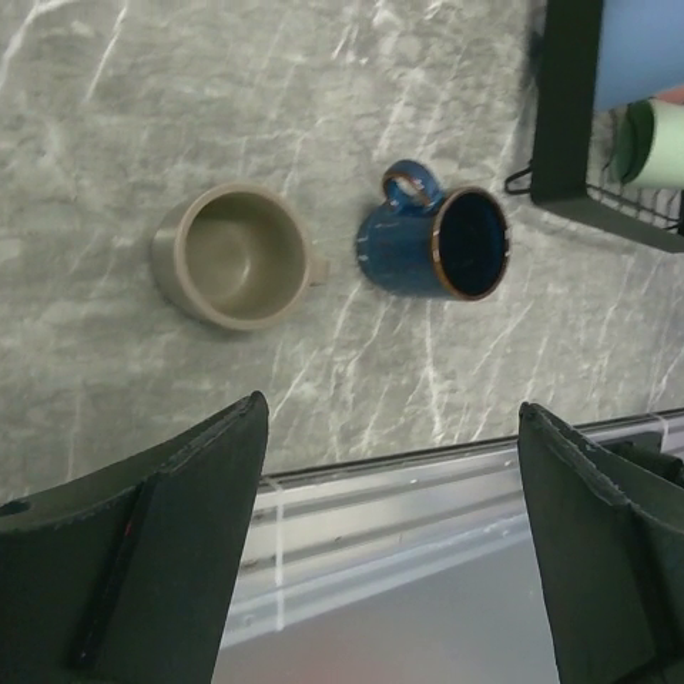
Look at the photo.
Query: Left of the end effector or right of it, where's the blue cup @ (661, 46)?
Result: right
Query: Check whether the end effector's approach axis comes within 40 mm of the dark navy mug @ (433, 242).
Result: no
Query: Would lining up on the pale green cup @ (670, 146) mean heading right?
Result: yes
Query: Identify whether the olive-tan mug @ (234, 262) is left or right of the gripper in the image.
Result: left
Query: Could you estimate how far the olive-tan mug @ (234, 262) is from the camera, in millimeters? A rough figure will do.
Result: 295 mm
